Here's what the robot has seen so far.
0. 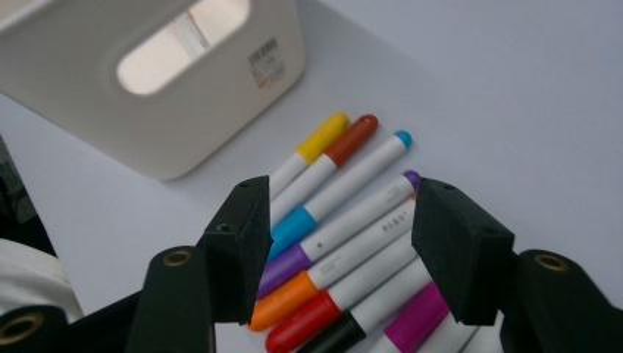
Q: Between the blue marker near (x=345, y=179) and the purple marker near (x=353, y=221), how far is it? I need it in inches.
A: ~1.1 in
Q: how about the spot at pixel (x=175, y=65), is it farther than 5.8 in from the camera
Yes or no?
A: yes
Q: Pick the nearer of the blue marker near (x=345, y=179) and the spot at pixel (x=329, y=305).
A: the spot at pixel (x=329, y=305)
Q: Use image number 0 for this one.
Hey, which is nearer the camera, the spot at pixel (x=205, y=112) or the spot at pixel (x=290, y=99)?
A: the spot at pixel (x=205, y=112)
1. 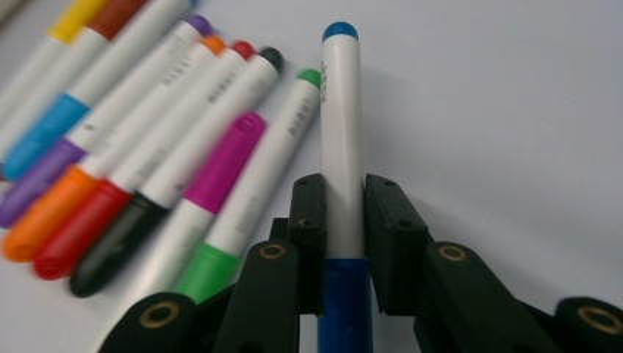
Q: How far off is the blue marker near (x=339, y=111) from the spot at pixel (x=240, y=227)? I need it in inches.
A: ~2.4 in
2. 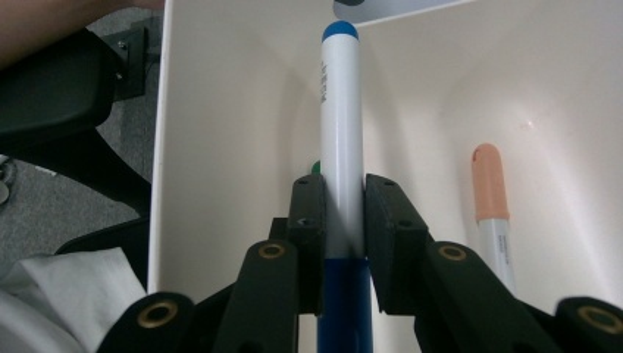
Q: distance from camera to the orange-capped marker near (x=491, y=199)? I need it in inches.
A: ~7.1 in
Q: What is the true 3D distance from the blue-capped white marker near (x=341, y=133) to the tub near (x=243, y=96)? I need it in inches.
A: ~1.8 in
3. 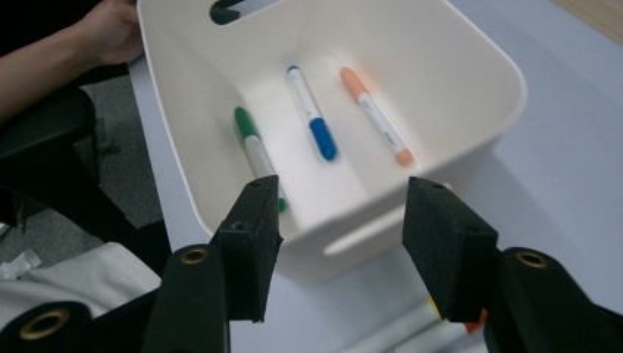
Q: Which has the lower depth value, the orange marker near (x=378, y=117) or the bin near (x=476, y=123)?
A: the bin
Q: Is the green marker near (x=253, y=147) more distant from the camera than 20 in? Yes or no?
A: no
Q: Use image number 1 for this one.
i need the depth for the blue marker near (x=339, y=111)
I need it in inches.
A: ~4.3 in
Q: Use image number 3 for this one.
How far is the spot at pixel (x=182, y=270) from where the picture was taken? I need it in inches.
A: ~2.5 in
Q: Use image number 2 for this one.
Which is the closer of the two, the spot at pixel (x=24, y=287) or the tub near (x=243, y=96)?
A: the tub near (x=243, y=96)
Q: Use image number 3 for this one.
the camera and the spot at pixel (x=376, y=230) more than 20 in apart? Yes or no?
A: no
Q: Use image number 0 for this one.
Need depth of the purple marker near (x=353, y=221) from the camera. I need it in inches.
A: ~8.1 in
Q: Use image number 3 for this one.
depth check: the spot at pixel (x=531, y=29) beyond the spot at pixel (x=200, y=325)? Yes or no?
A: yes
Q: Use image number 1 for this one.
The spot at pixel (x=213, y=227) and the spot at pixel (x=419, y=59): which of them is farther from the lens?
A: the spot at pixel (x=419, y=59)
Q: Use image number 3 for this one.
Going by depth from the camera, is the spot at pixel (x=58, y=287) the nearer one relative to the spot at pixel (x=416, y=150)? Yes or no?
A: no
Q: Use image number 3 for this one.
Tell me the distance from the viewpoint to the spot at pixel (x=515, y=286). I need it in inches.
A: ~2.4 in
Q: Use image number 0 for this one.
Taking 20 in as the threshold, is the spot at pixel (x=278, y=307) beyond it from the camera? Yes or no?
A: no
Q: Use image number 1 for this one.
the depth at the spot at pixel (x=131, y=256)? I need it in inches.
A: ~5.6 in
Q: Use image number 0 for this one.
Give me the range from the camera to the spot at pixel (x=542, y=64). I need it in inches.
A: ~9.5 in
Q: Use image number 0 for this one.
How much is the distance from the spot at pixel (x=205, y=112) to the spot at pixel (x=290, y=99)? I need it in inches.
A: ~3.1 in
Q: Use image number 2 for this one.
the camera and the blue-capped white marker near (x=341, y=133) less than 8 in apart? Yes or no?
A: yes
